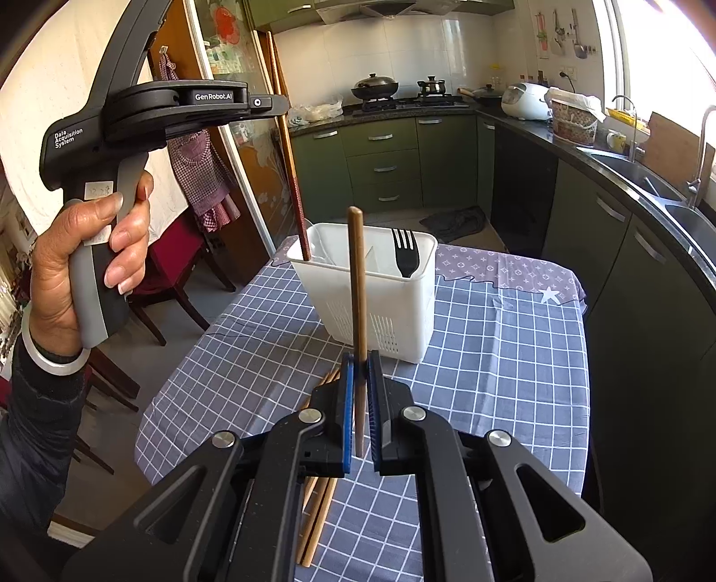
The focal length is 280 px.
The z-distance from the camera to the surface at <396, 443> is 7cm.
Depth-wise, of the surface at <479, 86> and the surface at <325, 258>, the nearer is the surface at <325, 258>.
Of the surface at <161, 186> and the surface at <389, 374>, the one farther from the camera is the surface at <161, 186>.
The range from the camera to the surface at <463, 240> is 165cm.
As the crow flies, the surface at <396, 443> to the surface at <161, 186> is 134cm.
The surface at <472, 405> is at a depth of 28cm.
A string stretched from the surface at <325, 258> to the surface at <472, 405> would measure 24cm.
The distance from the surface at <463, 240> to the surface at <389, 374> is 154cm.
